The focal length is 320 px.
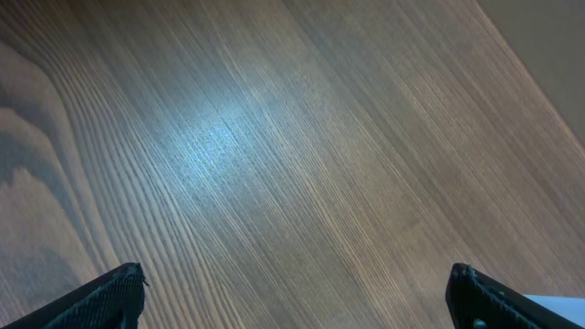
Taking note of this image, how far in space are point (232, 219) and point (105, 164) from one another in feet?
0.456

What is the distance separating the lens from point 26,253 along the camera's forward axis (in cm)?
29.1

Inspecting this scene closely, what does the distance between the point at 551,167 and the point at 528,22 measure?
0.668 ft

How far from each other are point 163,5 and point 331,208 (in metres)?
0.309

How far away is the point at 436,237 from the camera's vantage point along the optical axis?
0.362 metres

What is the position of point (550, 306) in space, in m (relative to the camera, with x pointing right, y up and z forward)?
(0.303, -0.166, 0.361)

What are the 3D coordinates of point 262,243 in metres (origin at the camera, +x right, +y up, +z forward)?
(-0.031, -0.082, 0.328)

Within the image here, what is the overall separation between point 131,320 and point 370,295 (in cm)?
29.2

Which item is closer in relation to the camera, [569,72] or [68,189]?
[68,189]

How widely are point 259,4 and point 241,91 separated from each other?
12.4cm

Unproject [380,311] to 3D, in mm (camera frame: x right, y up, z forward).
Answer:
(93, -156, 330)

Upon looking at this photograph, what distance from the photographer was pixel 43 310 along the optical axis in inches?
2.58

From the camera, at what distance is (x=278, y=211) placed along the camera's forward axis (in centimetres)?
33.9

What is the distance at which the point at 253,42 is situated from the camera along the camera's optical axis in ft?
1.263

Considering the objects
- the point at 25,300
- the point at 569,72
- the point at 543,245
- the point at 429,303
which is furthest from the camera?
the point at 569,72

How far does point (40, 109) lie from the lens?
0.324 m

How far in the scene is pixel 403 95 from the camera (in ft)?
1.321

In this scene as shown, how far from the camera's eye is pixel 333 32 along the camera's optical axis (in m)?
0.409

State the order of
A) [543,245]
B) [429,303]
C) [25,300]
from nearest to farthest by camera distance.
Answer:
[25,300]
[429,303]
[543,245]

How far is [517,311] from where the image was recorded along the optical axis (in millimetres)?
65

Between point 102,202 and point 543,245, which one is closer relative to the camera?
point 102,202

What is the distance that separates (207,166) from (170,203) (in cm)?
5.3
